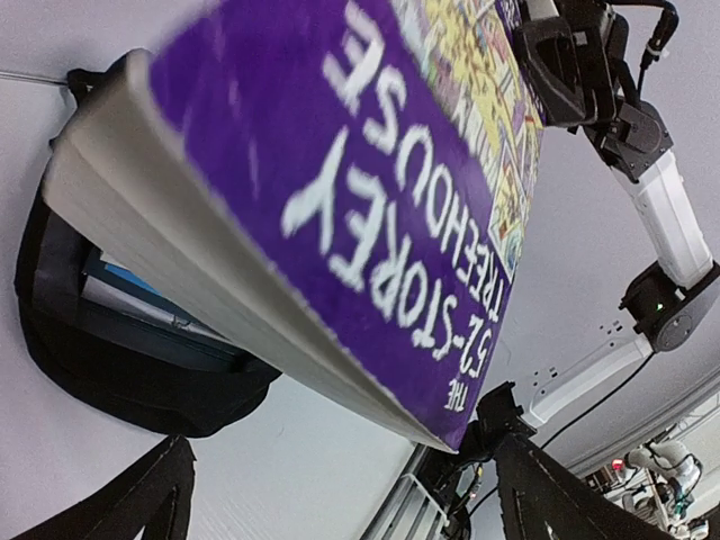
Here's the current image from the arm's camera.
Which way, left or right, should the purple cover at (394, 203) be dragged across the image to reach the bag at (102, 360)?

left

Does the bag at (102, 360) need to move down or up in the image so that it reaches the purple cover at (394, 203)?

up

